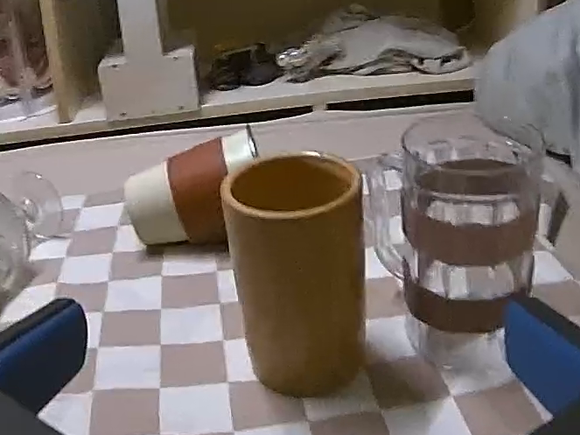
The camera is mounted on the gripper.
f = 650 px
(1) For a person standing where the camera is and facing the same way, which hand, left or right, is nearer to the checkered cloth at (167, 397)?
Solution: left
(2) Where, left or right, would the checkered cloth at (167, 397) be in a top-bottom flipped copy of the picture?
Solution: left
